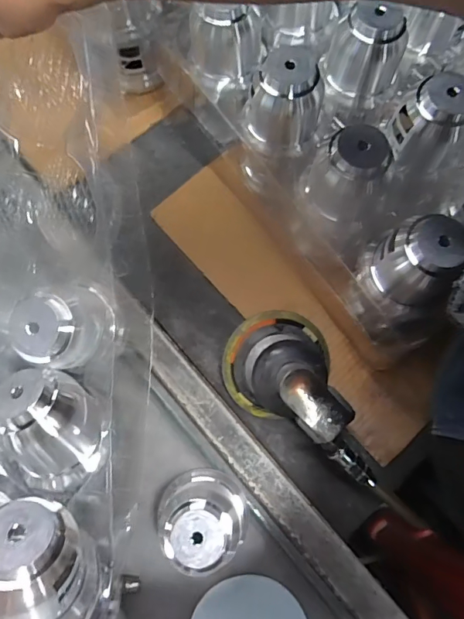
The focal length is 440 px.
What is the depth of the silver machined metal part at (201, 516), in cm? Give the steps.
Edges: (201, 469), (201, 576)
Actual size ≈ 10.0 cm
Apparent size = 576 - 469 = 107 px
Depth = focal length · actual size / apparent size = 440 · 10.0 / 107 = 41.1 cm
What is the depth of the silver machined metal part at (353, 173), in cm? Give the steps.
Edges: (376, 127), (319, 215)
Actual size ≈ 10.0 cm
Apparent size = √((376 - 319)² + (215 - 127)²) = 105 px
Depth = focal length · actual size / apparent size = 440 · 10.0 / 105 = 41.9 cm
